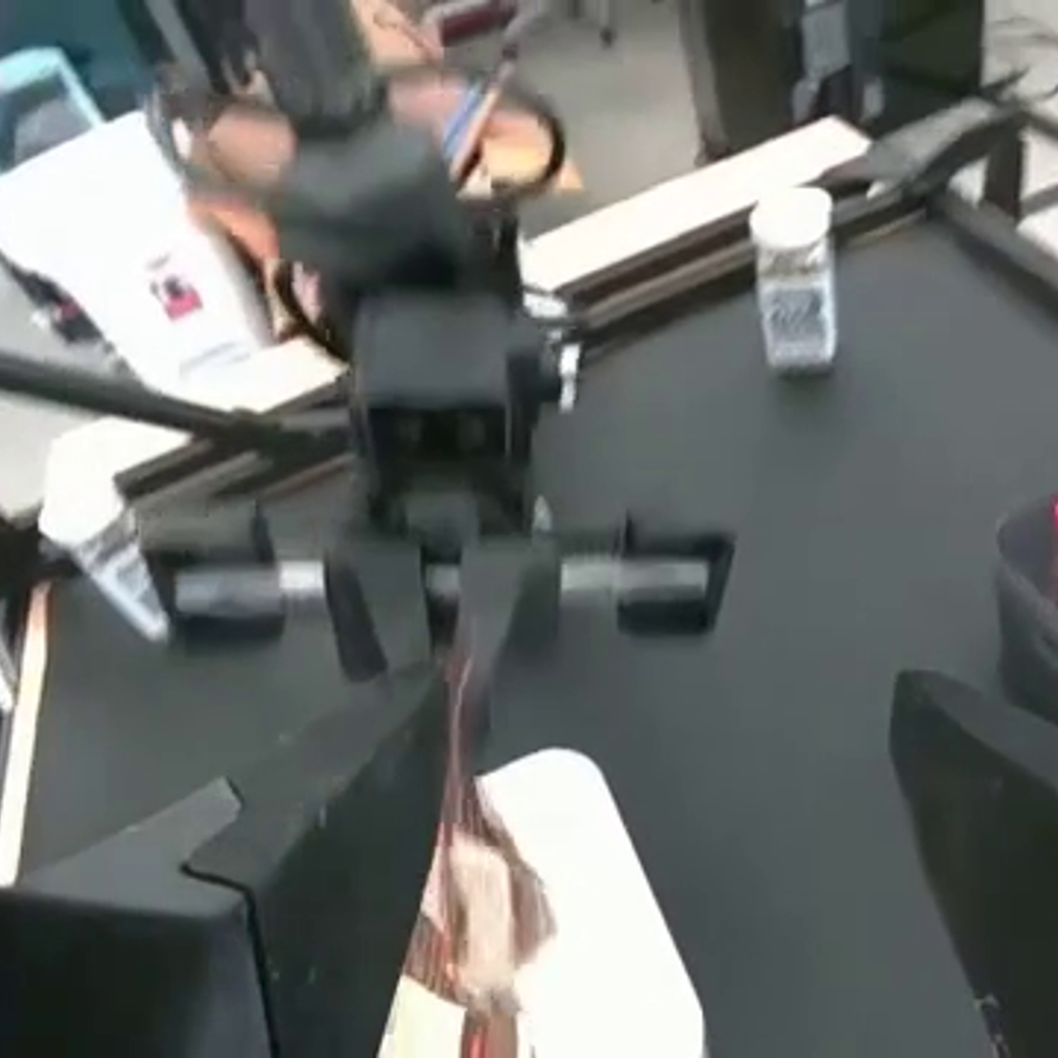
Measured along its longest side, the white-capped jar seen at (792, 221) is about 11.5 centimeters.
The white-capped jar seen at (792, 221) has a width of 4.4 centimeters.
